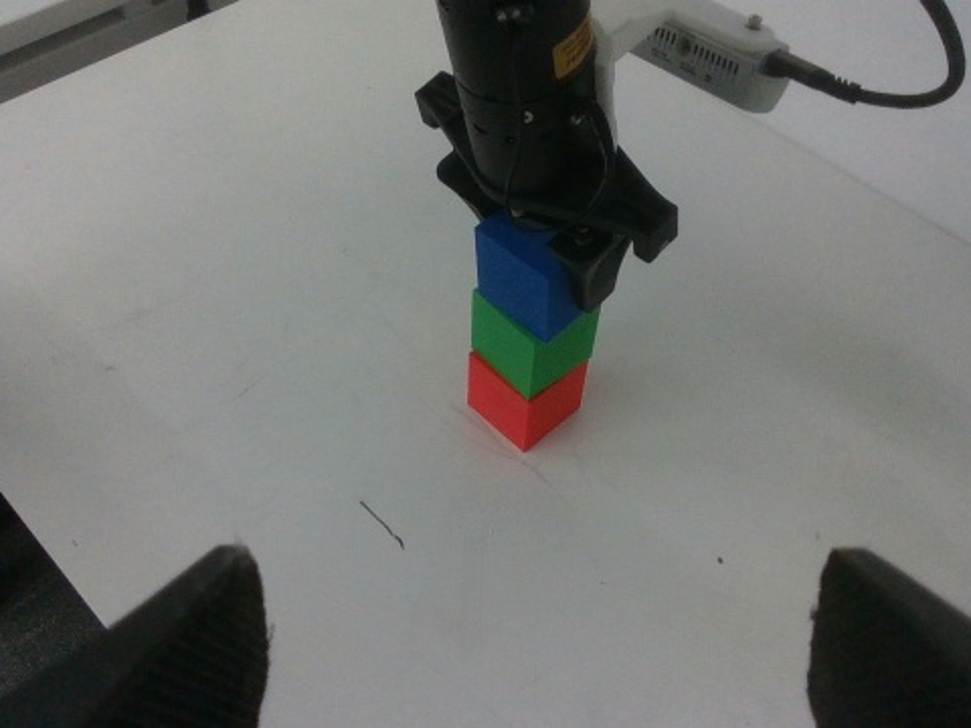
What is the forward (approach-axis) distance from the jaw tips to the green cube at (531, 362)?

344 mm.

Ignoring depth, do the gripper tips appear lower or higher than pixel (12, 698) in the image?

Higher.

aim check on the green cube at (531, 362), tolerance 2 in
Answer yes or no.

No.

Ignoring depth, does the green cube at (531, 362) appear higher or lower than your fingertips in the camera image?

Higher.

